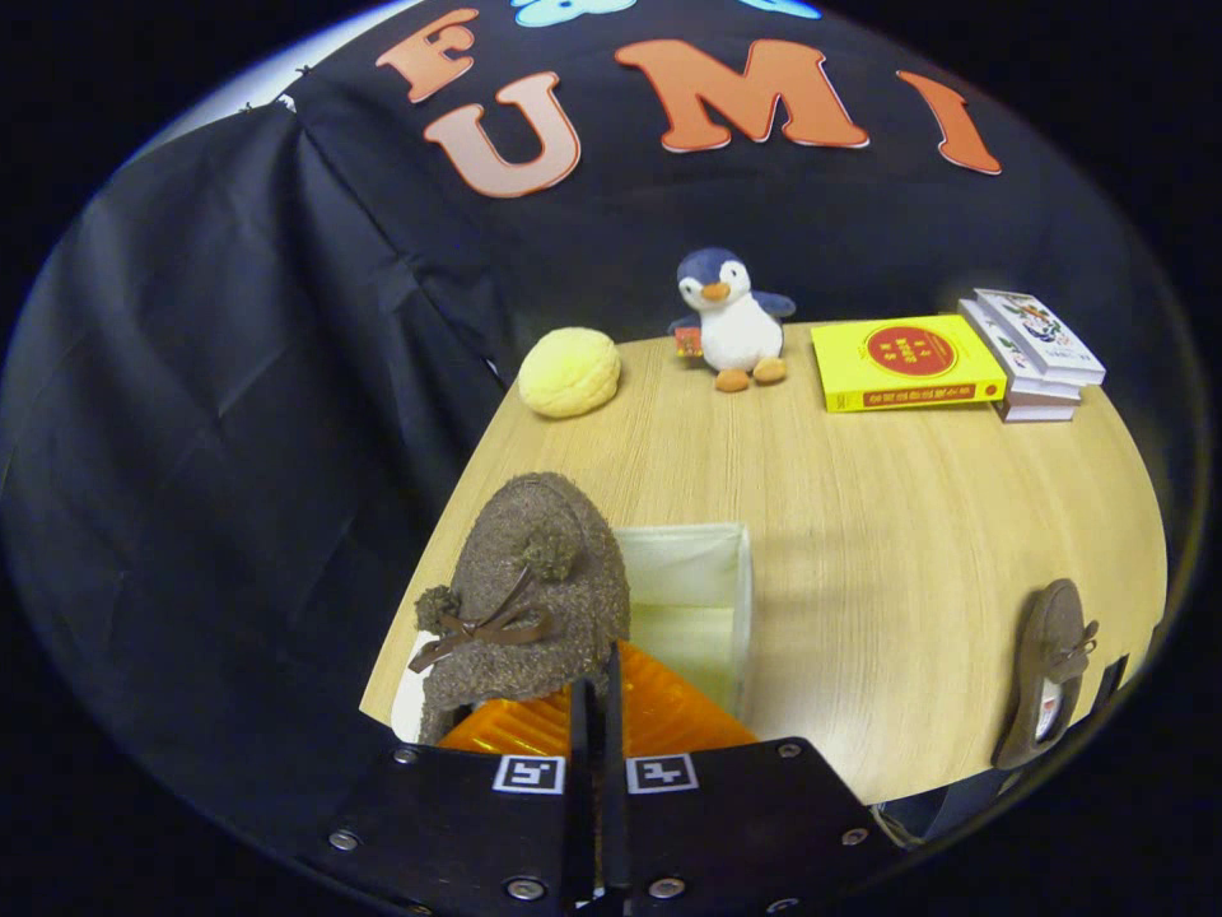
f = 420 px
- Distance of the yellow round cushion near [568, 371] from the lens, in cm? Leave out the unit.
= 58.1
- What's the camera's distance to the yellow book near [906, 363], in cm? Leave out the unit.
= 41.6
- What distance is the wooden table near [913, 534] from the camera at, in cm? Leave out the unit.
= 33.3
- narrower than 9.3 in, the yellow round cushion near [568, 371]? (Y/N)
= Y
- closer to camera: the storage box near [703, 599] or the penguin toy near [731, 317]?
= storage box
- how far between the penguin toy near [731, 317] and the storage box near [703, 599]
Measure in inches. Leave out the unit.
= 16.6
